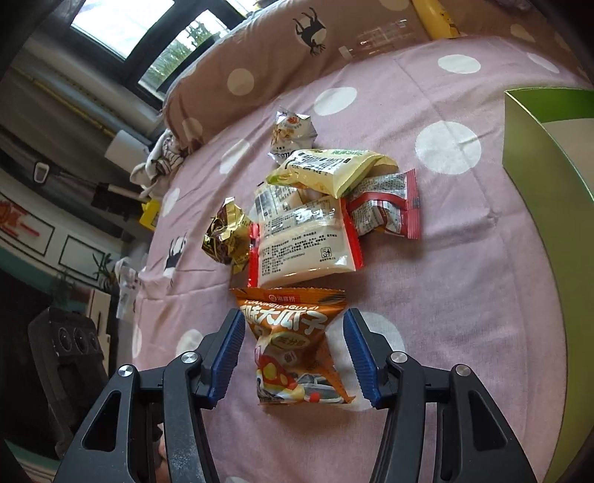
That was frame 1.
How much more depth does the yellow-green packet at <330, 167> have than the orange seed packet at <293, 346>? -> approximately 4.2 cm
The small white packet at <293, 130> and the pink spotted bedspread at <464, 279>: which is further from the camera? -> the small white packet
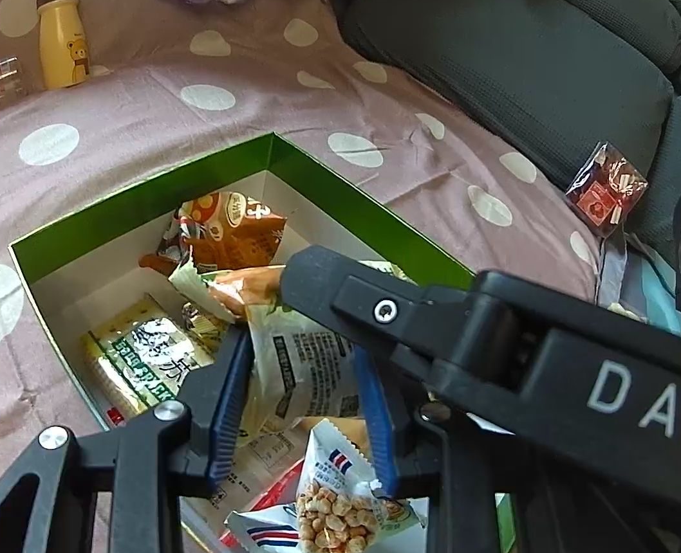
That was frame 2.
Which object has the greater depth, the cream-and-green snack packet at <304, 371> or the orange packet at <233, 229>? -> the orange packet
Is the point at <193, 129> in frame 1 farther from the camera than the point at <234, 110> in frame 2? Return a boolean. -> true
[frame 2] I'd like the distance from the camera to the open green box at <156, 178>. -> approximately 21.3 cm
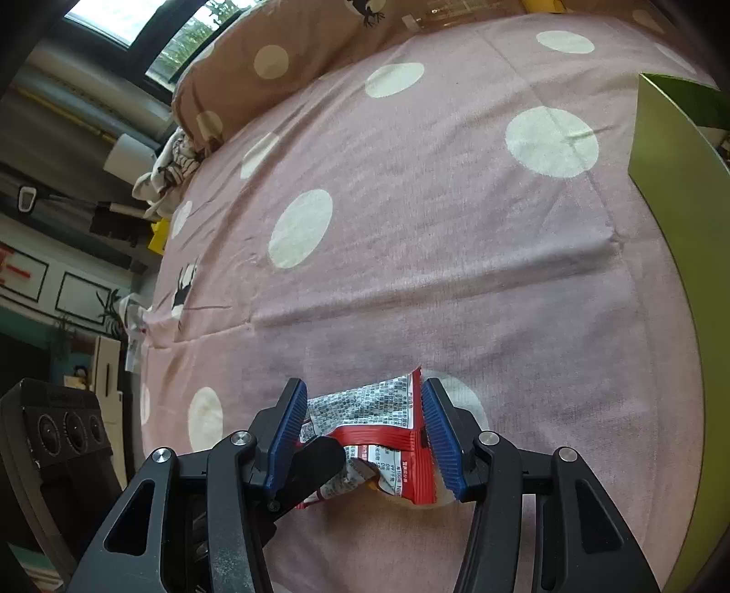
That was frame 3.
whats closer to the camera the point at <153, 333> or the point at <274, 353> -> the point at <274, 353>
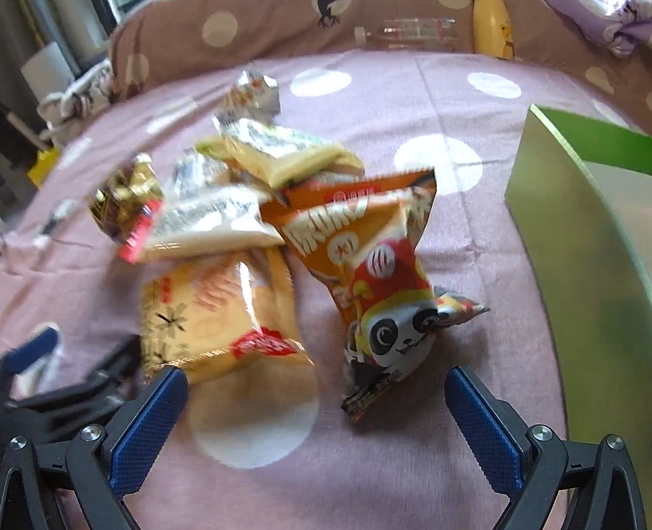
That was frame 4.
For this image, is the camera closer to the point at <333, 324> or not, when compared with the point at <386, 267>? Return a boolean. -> false
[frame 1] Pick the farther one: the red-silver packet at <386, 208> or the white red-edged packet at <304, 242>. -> the white red-edged packet
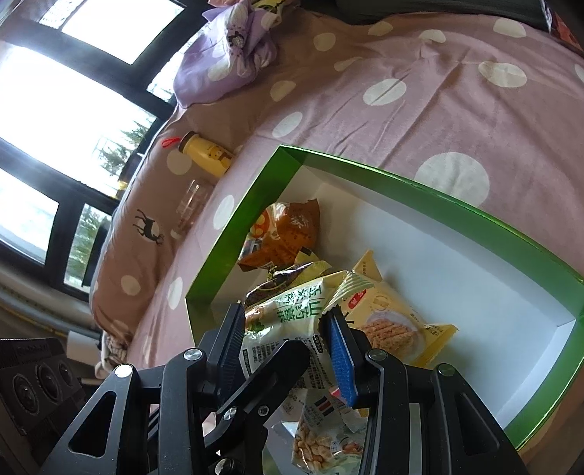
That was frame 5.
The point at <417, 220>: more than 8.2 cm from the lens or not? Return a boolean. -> true
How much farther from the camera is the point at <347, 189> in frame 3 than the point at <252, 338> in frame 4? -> 8.2 cm
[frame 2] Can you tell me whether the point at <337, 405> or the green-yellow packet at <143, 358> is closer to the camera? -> the point at <337, 405>
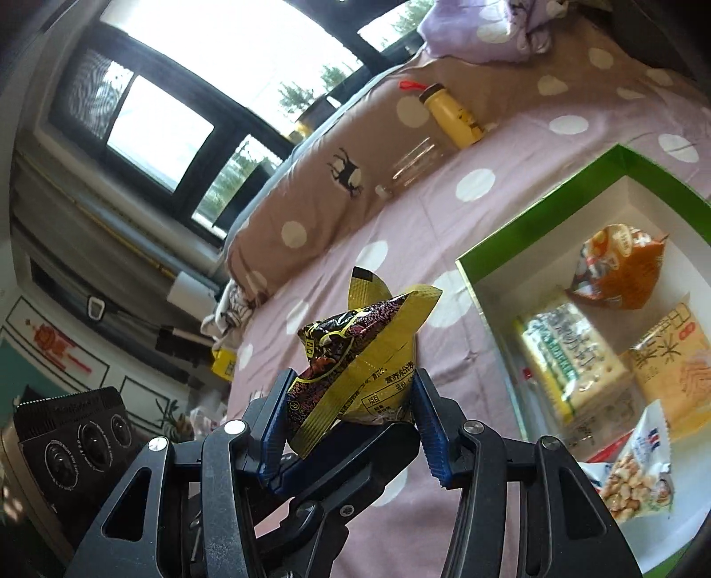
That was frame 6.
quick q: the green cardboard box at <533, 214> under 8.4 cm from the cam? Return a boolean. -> false
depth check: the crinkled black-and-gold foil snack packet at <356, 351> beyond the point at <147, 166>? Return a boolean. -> false
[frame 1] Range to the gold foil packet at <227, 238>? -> approximately 20.0 cm
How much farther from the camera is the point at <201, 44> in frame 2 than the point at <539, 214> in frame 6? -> 33.7 cm
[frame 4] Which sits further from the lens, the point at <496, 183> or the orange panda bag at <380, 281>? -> the point at <496, 183>
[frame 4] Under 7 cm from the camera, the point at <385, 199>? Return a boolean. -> false
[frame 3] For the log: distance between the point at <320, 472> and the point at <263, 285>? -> approximately 16.5 cm
